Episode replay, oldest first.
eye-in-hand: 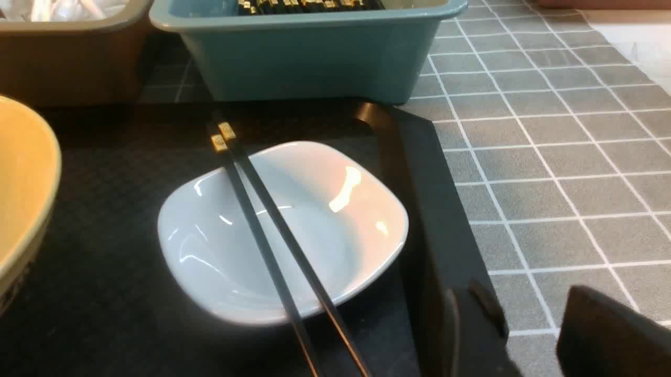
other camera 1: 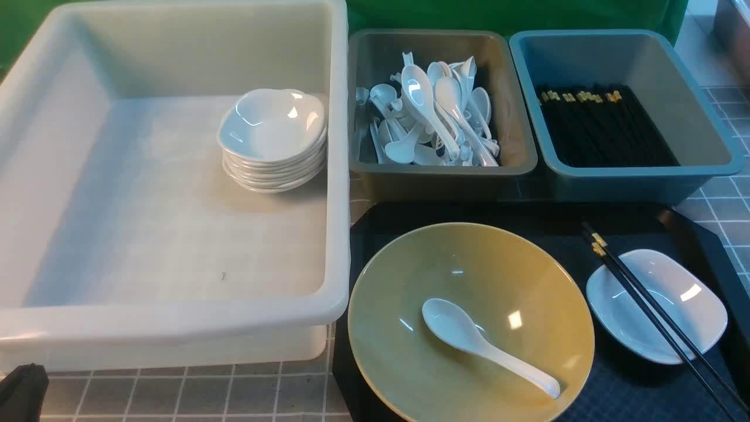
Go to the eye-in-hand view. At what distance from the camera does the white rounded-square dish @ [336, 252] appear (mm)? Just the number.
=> 277
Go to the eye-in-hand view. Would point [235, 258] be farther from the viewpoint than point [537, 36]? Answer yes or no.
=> No
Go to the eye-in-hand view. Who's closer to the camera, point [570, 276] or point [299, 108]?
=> point [570, 276]
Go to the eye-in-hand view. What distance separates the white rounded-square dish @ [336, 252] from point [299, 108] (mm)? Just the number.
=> 161
